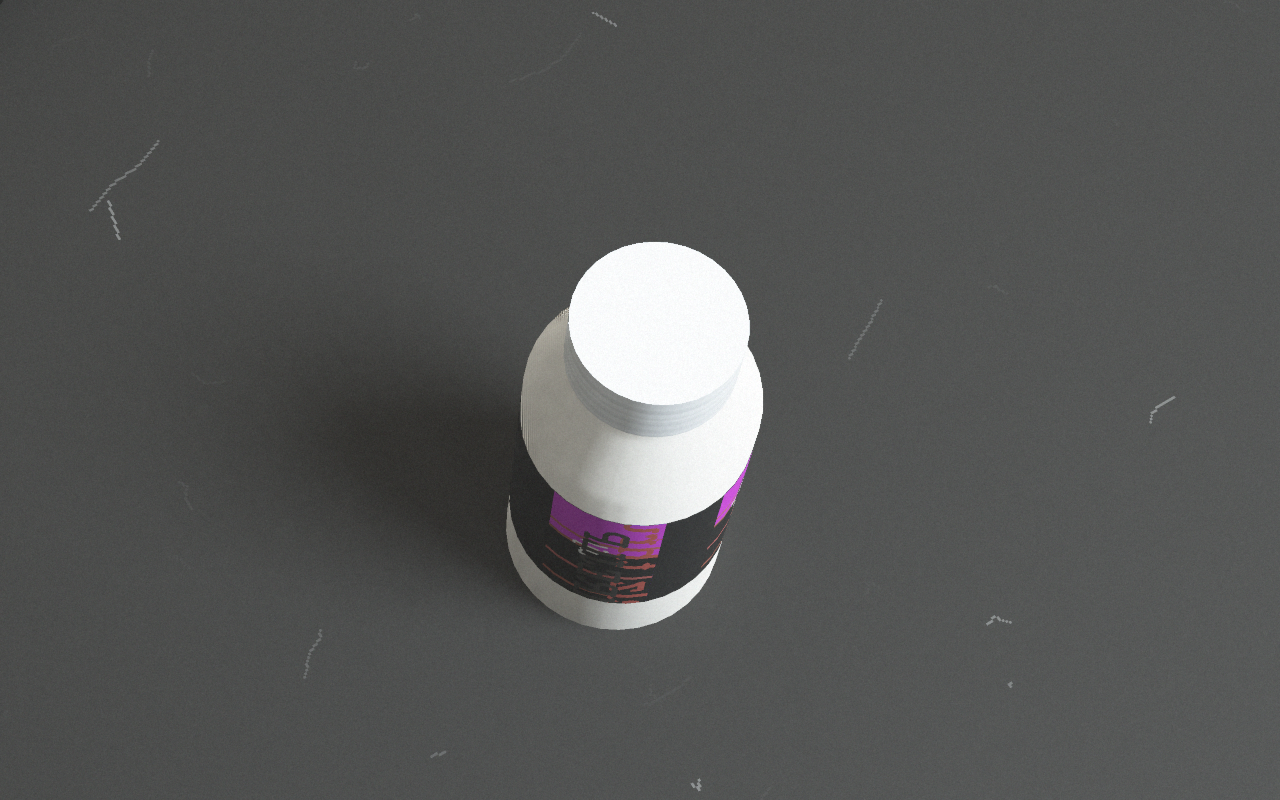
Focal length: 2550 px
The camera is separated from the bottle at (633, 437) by 42.8 centimeters.
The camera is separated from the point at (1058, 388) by 52.6 centimeters.
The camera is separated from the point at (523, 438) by 45.1 centimeters.
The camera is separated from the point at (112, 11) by 54.3 centimeters.
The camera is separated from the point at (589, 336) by 41.9 centimeters.
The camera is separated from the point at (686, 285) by 42.4 centimeters.
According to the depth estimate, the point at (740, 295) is 42.4 centimeters from the camera.
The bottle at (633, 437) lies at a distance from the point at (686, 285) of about 2.7 centimeters.
